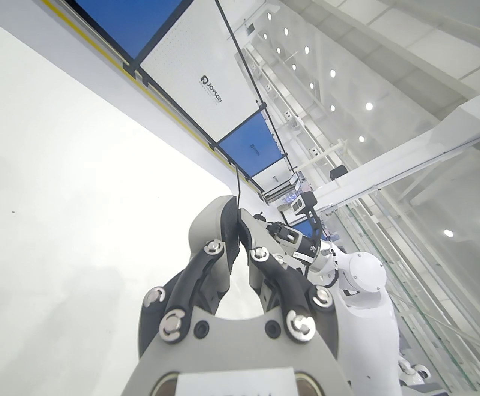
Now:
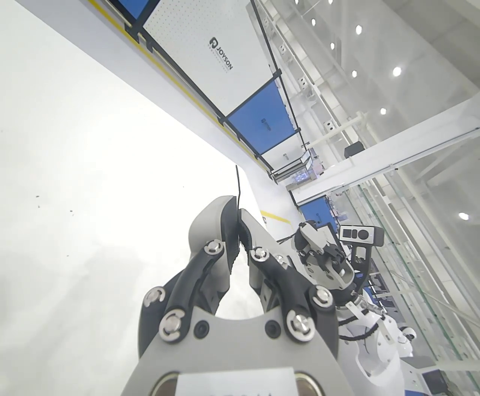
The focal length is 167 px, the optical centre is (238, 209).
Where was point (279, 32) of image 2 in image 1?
[265, 74]
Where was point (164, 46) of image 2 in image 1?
[159, 82]
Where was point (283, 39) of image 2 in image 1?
[269, 80]
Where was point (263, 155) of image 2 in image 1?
[253, 178]
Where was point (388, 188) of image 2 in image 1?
[374, 207]
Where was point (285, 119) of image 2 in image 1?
[273, 146]
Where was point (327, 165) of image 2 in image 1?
[316, 187]
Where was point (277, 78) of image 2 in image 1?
[263, 110]
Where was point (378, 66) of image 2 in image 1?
[353, 100]
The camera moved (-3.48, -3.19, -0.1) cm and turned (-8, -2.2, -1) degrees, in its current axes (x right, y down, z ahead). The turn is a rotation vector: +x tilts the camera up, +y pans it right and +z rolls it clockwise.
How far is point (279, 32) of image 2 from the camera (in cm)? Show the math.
In image 1: (265, 74)
Lens distortion: small
Corrected for the turn = (265, 74) rotated by (8, 2.2, 1) degrees = (279, 30)
Shift in y = 30 - 32 = -2 px, too small to triangulate
Estimated depth ≈ 426.8 cm
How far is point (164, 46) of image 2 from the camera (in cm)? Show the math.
In image 1: (159, 82)
Lens distortion: small
Corrected for the turn = (159, 82) rotated by (8, 2.2, 1) degrees = (160, 42)
Shift in x = 160 - 164 = -4 px, too small to triangulate
Estimated depth ≈ 164.5 cm
